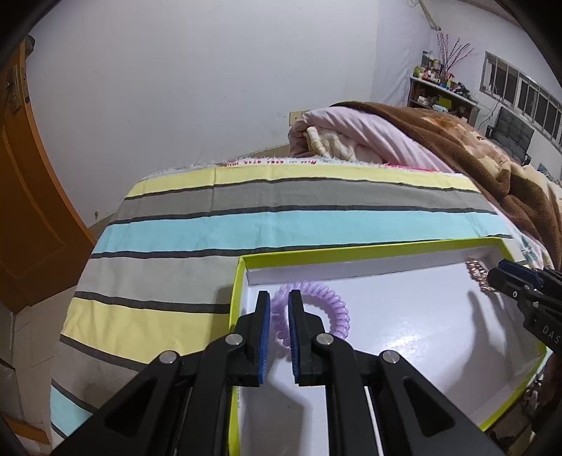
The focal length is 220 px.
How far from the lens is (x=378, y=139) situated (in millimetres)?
417

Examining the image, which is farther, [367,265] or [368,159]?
[368,159]

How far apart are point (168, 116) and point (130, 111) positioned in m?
0.20

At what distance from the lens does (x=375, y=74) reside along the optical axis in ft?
3.90

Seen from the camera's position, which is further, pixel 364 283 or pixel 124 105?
pixel 124 105

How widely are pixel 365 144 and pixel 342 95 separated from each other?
3.688 ft

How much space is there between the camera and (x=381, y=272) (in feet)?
0.51

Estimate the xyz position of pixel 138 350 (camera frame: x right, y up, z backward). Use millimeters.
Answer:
(-102, -80, -119)

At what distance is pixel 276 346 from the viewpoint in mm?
127

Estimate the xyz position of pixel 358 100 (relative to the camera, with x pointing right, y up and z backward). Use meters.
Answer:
(0.615, 1.069, -1.304)

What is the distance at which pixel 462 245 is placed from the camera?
5.80 inches

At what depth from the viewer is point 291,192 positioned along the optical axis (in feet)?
0.76

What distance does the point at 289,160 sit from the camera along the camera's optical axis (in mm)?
282

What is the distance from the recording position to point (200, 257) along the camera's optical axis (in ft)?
0.58

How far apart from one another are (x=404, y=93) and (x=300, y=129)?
6.166ft

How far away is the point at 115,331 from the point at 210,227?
0.434 feet

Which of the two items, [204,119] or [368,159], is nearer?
[368,159]

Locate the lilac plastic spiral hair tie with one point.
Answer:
[334, 309]
